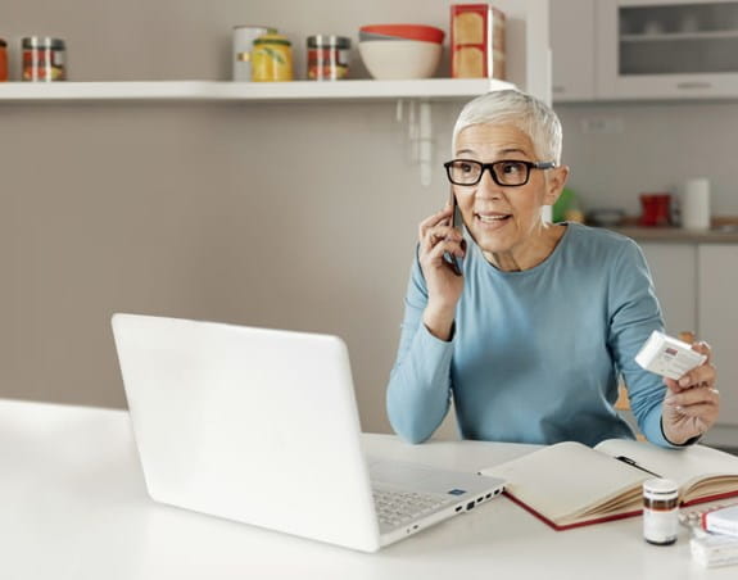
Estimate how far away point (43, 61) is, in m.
3.055
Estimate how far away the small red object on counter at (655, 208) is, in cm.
488.7
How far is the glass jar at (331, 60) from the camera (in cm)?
291.8
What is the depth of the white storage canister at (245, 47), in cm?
300.0
